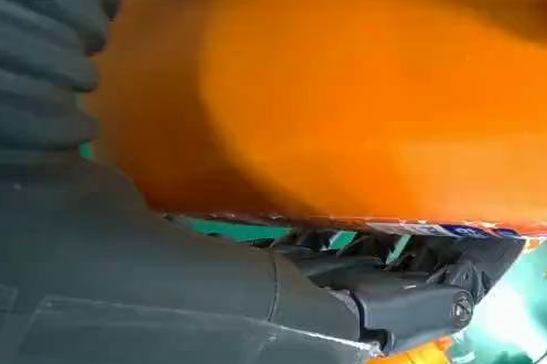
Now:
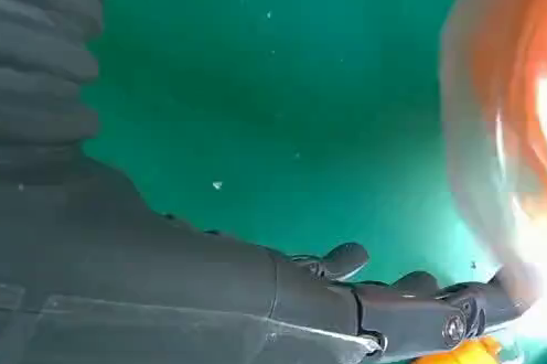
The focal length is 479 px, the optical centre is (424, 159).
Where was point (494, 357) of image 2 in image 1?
[445, 353]
